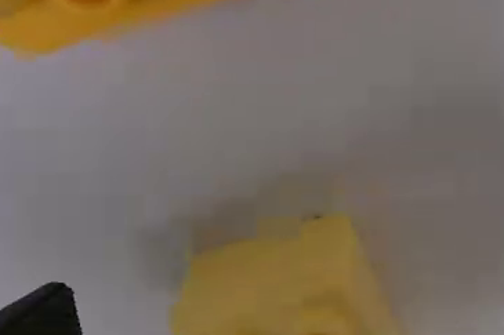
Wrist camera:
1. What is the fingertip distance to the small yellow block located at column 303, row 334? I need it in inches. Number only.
0.3
